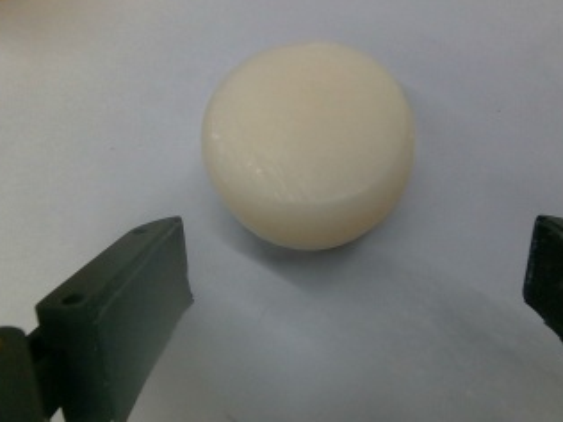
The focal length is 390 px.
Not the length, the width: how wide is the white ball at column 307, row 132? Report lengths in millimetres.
64

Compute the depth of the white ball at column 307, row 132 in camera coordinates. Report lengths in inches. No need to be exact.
4

